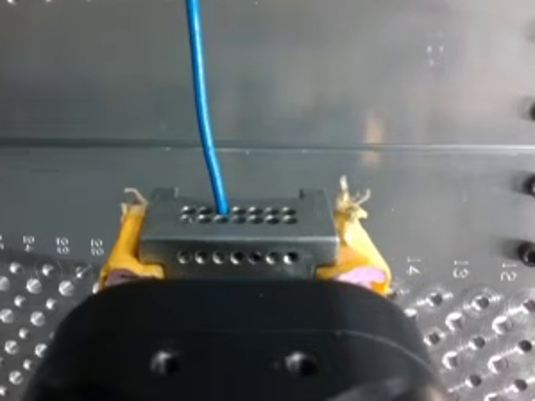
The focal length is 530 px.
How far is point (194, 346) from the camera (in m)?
0.075
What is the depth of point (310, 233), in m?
0.117
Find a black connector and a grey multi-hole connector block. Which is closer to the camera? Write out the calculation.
Black connector: at (532, 255), depth ≈ 23.5 cm
Grey multi-hole connector block: at (272, 240), depth ≈ 11.6 cm
Comparison: 11.6 < 23.5
Closer to the camera: grey multi-hole connector block
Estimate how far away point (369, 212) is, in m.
0.248
